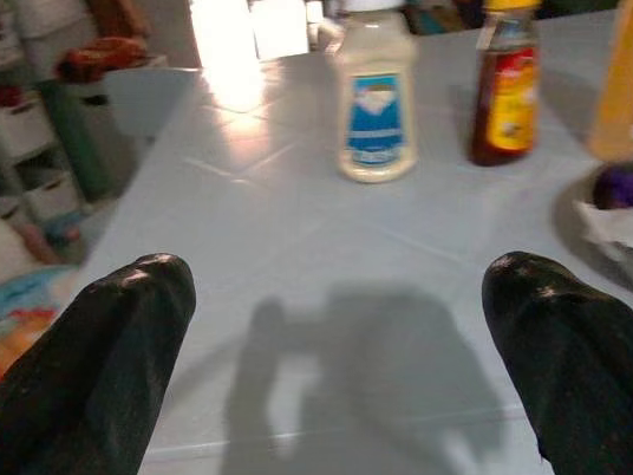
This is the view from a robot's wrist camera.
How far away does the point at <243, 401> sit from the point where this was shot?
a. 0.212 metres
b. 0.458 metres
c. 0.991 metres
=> a
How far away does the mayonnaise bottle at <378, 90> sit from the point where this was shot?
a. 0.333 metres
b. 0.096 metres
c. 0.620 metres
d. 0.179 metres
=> a
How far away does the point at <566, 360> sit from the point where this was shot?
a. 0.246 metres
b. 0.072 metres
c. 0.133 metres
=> b
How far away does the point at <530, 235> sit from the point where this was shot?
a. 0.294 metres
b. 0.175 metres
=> a
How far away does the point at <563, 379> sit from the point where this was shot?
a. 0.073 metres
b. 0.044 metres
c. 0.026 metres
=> a
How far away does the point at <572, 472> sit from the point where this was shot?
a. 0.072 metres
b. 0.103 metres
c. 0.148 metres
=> a
